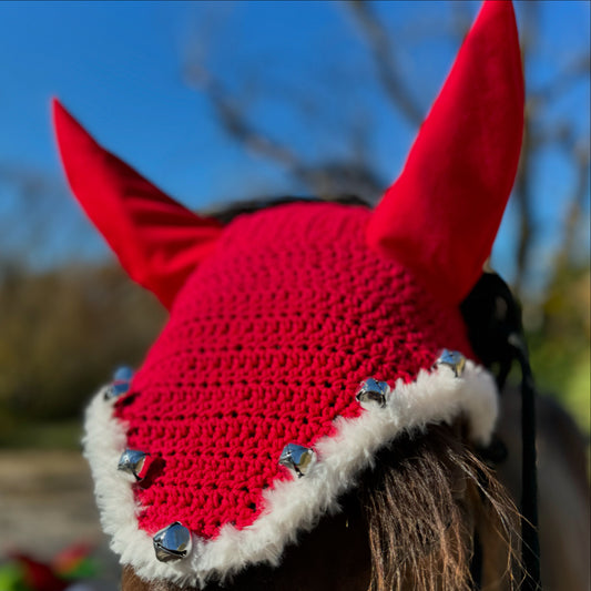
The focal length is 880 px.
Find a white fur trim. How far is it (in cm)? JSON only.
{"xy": [289, 493], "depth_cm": 44.6}
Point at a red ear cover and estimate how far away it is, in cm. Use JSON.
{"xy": [133, 213], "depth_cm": 59.0}
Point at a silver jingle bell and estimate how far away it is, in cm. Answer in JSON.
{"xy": [172, 542], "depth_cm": 43.7}
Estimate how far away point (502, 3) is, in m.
0.488
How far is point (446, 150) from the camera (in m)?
0.494
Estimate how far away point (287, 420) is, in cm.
46.6
